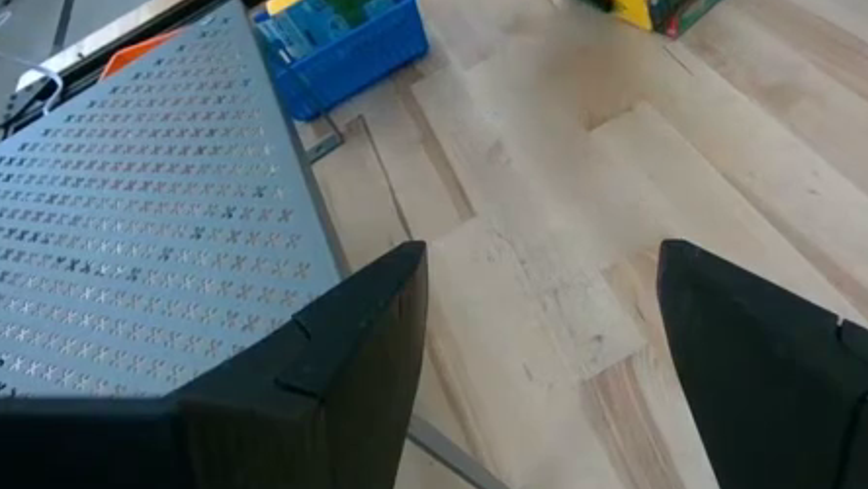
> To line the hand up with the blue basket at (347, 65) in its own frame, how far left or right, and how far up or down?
It's 4.8 in left and 2.0 in down in the gripper's frame.
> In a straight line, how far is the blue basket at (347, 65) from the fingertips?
Around 16.4 in, I'd say.
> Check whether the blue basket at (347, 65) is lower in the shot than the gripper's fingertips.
No.
